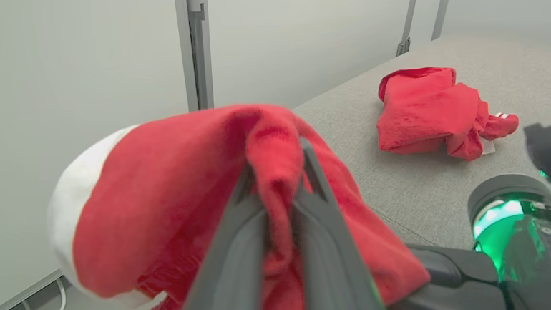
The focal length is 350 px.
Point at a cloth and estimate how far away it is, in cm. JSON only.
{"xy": [434, 116], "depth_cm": 43.5}
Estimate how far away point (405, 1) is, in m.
1.394
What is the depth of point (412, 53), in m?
0.939
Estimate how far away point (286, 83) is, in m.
1.024
